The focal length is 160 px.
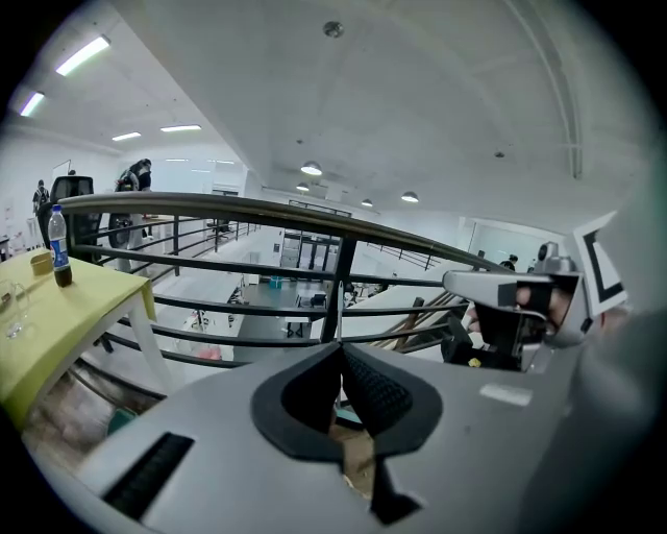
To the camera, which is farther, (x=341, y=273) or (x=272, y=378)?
(x=341, y=273)

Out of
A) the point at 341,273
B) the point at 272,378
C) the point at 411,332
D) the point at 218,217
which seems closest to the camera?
the point at 272,378

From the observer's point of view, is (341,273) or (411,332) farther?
(411,332)

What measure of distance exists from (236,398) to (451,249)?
1.037 m

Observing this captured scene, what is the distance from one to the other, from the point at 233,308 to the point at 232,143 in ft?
10.584

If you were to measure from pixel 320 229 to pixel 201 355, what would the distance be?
4.258 metres

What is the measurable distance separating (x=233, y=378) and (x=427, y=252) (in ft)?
2.839

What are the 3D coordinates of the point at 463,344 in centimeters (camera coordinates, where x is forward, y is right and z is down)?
(62.5, 64.2, 39.5)

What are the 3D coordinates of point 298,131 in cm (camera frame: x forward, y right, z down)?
(306.7, -90.8, -325.3)

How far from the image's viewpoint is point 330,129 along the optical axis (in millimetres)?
3030

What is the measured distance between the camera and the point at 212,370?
0.605 metres

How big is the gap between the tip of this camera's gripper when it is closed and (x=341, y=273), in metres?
0.519

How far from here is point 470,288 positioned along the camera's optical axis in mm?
120

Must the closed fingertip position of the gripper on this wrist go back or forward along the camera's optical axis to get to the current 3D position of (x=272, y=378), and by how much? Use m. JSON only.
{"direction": "back", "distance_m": 0.052}

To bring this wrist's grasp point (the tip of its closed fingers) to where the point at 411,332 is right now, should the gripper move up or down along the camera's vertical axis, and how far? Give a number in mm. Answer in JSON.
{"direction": "down", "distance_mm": 381}

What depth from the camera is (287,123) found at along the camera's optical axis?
2.790 metres

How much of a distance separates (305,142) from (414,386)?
188.17 inches

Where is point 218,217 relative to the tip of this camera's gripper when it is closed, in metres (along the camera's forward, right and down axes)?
(0.326, -0.395, -0.216)

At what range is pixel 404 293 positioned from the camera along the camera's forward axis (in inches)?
116.03

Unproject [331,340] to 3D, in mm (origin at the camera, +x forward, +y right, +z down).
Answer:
(729, -22, 360)

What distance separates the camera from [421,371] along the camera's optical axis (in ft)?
0.197

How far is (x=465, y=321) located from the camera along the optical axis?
88.2 cm

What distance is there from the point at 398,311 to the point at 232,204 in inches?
35.37

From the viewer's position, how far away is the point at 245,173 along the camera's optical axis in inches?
149.79

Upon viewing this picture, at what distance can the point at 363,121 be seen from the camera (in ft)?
8.746

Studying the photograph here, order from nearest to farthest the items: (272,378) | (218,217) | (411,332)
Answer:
1. (272,378)
2. (218,217)
3. (411,332)
